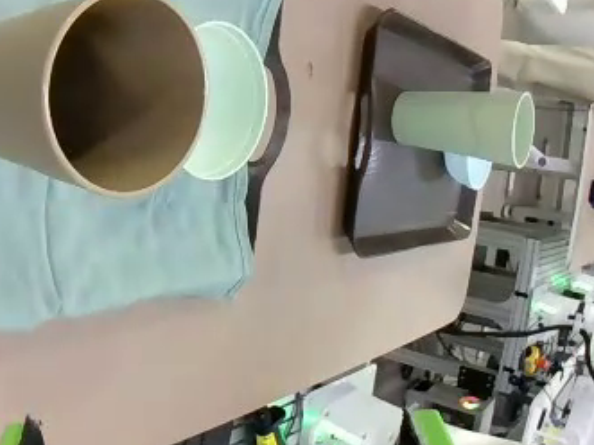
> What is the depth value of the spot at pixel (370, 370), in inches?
46.9 inches
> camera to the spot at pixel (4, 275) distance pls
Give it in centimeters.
37.8 centimeters
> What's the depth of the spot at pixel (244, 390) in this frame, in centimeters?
64.7 centimeters
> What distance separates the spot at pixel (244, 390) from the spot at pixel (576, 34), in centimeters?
378.9 centimeters
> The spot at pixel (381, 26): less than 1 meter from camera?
yes
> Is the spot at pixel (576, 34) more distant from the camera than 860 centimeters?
no
